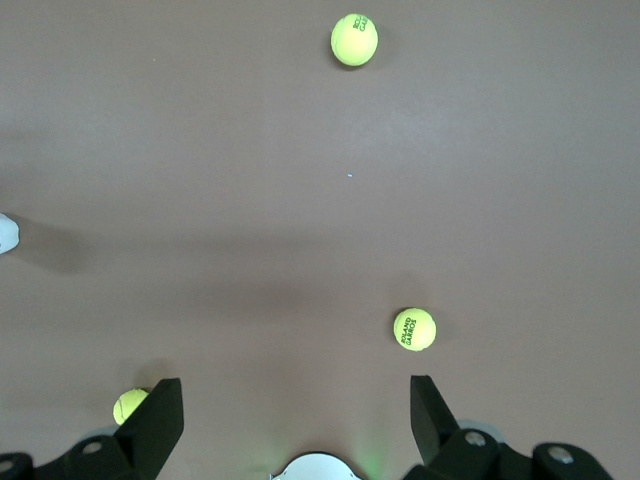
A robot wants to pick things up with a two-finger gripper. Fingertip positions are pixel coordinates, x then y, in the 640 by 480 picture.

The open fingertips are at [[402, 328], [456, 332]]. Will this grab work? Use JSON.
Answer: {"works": false, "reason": "finger_hits_object"}

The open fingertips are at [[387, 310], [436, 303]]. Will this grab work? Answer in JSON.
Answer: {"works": false, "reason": "slips"}

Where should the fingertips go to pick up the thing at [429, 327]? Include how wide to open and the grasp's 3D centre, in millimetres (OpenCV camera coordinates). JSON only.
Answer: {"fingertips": [[389, 337], [437, 316]], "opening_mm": 86, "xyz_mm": [152, 142, 645]}

